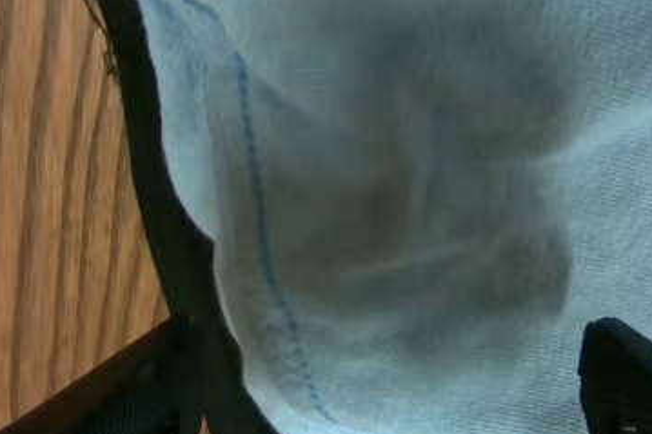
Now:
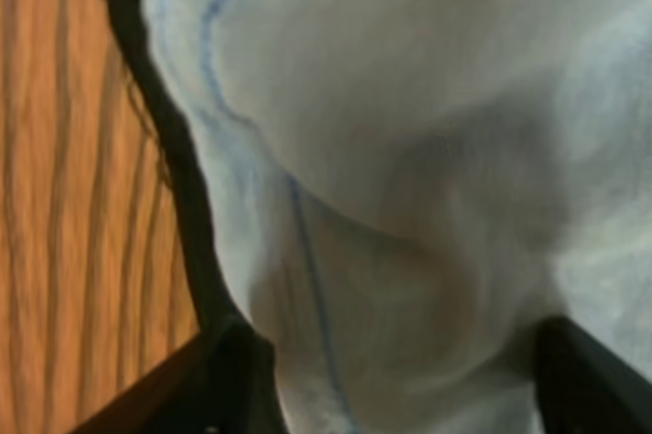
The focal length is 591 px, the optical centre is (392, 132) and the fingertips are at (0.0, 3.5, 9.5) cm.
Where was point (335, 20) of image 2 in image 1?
out of view
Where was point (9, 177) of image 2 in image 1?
out of view
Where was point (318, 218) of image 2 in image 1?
[265, 113]
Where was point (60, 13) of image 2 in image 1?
out of view
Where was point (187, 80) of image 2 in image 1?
out of view
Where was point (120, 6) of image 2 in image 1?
out of view
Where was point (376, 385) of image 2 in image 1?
[312, 275]
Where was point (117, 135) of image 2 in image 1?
[63, 25]
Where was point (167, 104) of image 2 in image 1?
out of view
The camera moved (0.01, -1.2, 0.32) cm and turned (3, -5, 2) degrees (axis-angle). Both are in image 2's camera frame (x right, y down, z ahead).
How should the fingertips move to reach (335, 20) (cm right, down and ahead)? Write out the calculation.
Match in image 1: out of view, so can't triangulate
Estimated depth ≈ 8.2 cm
Right of the camera = (x - centre x) * depth / focal length = (335 - 392) * 8.2 / 591 = -0.8 cm
Down from the camera = (y - centre y) * depth / focal length = (20 - 132) * 8.2 / 591 = -1.6 cm
From the fingertips = (right, down, depth) - fingertips = (-0.8, -1.6, 8.2) - (0.0, 3.5, 9.5) = (-0.8, -5.1, -1.3) cm
Would closing now pinch that exact spot? no
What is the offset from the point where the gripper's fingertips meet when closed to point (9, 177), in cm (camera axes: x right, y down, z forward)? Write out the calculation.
Match in image 1: out of view, so can't triangulate
Estimated depth ≈ 11.5 cm
Right of the camera = (x - centre x) * depth / focal length = (9 - 392) * 11.5 / 591 = -7.5 cm
Down from the camera = (y - centre y) * depth / focal length = (177 - 132) * 11.5 / 591 = 0.9 cm
From the fingertips = (right, down, depth) - fingertips = (-7.5, 0.9, 11.5) - (0.0, 3.5, 9.5) = (-7.5, -2.6, 2.0) cm
Would closing now pinch that exact spot? no
